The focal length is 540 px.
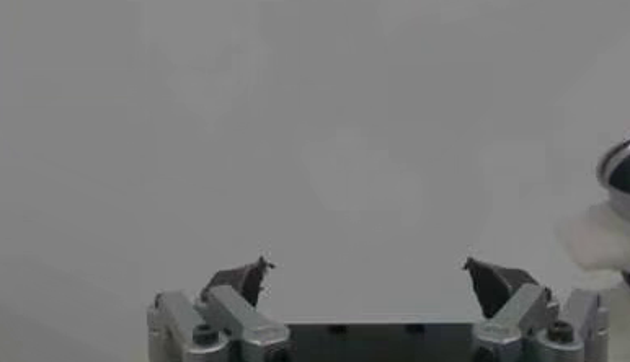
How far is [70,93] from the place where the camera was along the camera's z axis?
0.583 meters

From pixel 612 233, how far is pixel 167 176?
0.446 metres

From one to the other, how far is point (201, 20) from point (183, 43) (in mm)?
31

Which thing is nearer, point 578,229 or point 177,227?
point 578,229

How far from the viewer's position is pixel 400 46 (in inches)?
22.59

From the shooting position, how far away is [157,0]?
562 millimetres

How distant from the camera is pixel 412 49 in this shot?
1.886 feet

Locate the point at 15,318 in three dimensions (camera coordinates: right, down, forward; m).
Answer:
(-0.344, 0.157, 0.640)

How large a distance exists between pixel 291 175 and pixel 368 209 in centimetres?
9.6

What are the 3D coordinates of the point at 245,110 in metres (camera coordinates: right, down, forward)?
(-0.075, -0.078, 0.589)

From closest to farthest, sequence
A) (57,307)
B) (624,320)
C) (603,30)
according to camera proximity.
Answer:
(624,320) → (603,30) → (57,307)

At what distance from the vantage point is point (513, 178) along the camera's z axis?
61.0 cm

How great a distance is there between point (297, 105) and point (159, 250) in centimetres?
22.9

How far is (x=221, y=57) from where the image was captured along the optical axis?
57.6cm

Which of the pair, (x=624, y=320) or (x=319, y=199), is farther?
(x=319, y=199)

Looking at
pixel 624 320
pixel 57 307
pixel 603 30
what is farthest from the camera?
pixel 57 307

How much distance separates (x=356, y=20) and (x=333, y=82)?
0.071 metres

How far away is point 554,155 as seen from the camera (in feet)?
1.981

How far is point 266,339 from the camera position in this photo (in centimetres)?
15.9

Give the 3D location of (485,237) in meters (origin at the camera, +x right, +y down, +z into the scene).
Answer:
(0.201, 0.066, 0.628)

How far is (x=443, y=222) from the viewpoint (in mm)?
623

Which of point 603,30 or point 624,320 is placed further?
point 603,30

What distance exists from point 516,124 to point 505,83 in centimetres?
4.9
